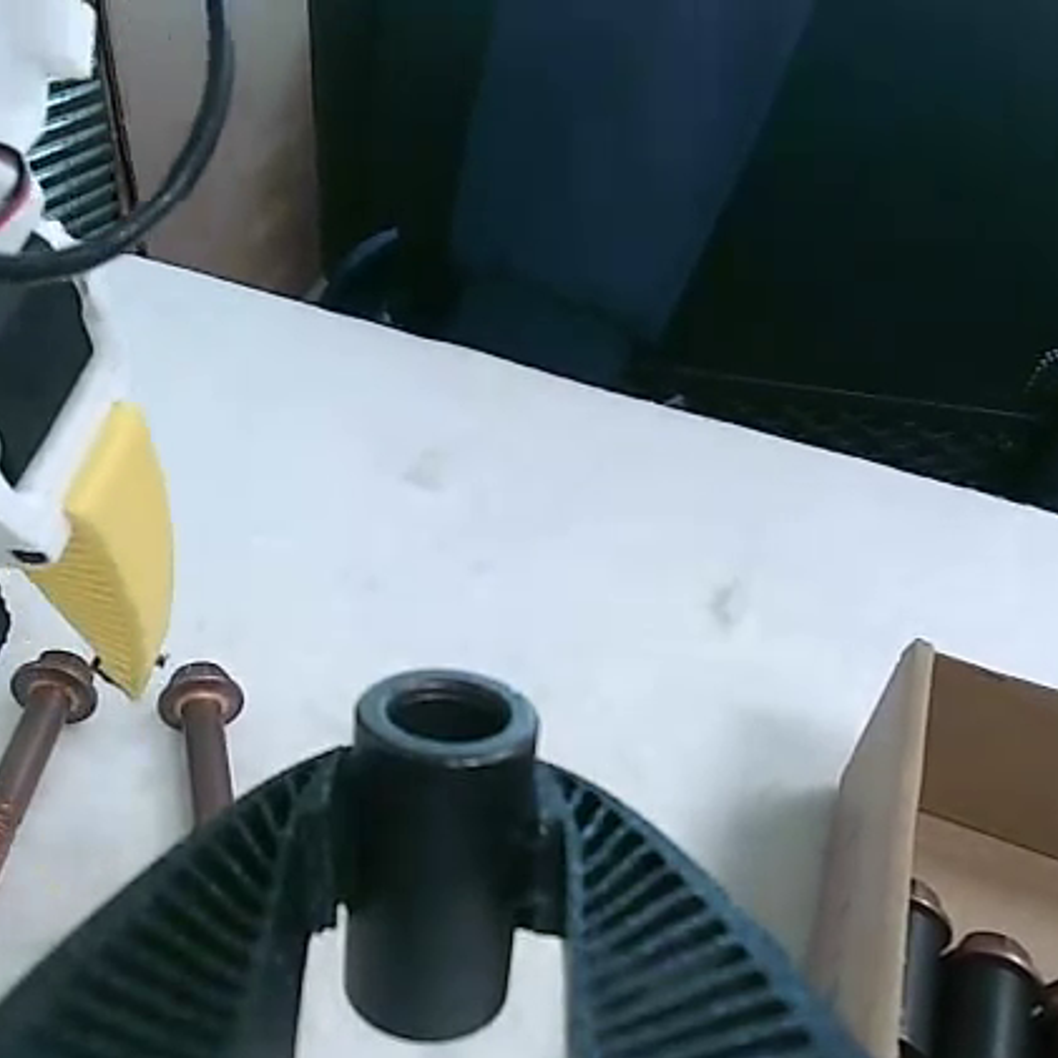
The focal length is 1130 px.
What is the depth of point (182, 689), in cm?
27.5
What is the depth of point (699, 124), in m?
0.46
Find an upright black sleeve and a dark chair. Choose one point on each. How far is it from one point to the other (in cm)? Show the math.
Upright black sleeve: pixel (441, 843), depth ~ 12.1 cm
Dark chair: pixel (755, 174), depth ~ 52.3 cm
Difference in the image plane ~ 26.0 cm
Depth difference = 52.3 - 12.1 = 40.2 cm
Distance = sqrt(difference in the image plane**2 + depth difference**2) = sqrt(26.0**2 + 40.2**2) = 47.9 cm
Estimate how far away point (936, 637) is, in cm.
36.5
